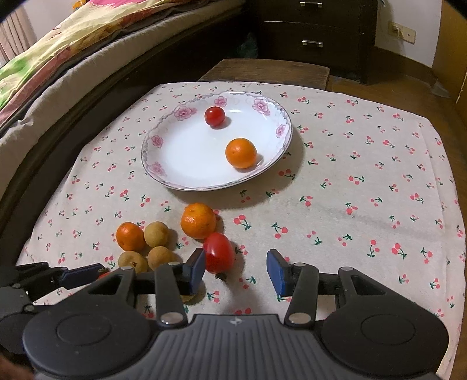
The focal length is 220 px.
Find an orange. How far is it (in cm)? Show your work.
Location: (241, 153)
Edges: (226, 157), (256, 151)
Size in the image = √((256 - 226)² + (157 - 151)²) = 31 px
Actual size ≈ 3.3 cm
Distance from the camera = focal length · actual size / size in the image = 220 · 3.3 / 31 = 23.4 cm
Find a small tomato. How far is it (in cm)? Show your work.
Location: (215, 116)
Edges: (207, 123), (222, 108)
Size in the image = √((222 - 207)² + (123 - 108)²) = 21 px
Actual size ≈ 2.8 cm
Distance from the camera = focal length · actual size / size in the image = 220 · 2.8 / 21 = 29.3 cm
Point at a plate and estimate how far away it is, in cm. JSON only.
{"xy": [177, 175], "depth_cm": 24.6}
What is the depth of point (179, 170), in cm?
25.3
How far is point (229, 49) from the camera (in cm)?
68.7
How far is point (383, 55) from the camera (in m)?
0.812
